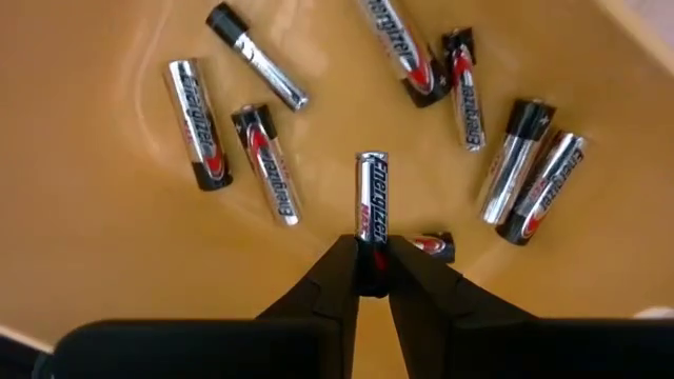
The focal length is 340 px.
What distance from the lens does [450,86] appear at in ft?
0.42

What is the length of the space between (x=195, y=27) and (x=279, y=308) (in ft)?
0.36

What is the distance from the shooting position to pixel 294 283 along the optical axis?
15.1cm

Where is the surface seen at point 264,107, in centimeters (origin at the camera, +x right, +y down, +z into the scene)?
(-2.8, -3.2, 12.9)

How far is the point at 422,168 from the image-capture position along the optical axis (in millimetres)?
146

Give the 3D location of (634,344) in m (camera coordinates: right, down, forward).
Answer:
(0.031, 0.016, 0.035)

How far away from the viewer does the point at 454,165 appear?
0.478 feet

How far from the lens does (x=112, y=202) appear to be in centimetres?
12.2

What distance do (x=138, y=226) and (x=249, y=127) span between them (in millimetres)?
54

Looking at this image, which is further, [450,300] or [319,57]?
[319,57]

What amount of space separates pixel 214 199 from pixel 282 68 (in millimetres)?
62

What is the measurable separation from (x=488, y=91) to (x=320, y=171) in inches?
2.92

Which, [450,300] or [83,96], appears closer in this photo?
[450,300]

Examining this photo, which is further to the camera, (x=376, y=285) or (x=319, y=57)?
(x=319, y=57)

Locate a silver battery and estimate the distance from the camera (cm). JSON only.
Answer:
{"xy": [371, 195], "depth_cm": 10.0}

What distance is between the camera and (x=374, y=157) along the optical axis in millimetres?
99

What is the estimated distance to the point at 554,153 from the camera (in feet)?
0.44

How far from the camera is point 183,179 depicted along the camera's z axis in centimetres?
14.4
